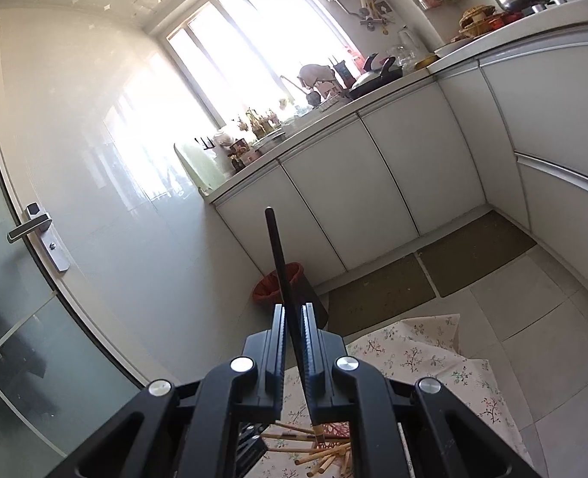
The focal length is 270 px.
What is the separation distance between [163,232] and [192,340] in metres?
0.407

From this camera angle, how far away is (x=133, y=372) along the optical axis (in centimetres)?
45.7

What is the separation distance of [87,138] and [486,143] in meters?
1.500

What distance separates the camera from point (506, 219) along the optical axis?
96.9 centimetres

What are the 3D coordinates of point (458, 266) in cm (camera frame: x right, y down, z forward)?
(70.5, 11.1, 97.3)

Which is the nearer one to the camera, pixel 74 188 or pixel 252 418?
pixel 252 418

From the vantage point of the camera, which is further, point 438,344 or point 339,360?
point 438,344

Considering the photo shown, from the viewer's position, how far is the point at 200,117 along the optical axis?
5.252ft

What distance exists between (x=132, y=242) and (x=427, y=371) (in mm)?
899

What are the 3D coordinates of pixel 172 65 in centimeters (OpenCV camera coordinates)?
(-91.6, -132.4, 154.3)

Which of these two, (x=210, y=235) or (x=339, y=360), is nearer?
(x=339, y=360)

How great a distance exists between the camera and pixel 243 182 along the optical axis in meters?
1.205

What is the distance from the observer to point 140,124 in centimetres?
101.3

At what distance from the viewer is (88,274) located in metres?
0.558

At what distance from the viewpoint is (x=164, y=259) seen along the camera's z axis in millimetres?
858

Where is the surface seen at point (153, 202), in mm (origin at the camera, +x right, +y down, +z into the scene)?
(-544, -146, 922)

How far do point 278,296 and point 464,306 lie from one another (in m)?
0.737

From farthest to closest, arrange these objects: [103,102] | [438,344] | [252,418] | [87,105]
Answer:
[103,102] > [87,105] > [438,344] > [252,418]

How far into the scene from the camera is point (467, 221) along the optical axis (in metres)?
1.127

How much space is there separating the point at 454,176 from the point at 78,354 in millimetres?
1459

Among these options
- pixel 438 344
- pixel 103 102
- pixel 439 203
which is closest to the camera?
pixel 438 344

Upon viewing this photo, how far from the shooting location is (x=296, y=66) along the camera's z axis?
1.509 meters

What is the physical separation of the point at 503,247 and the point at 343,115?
883 mm
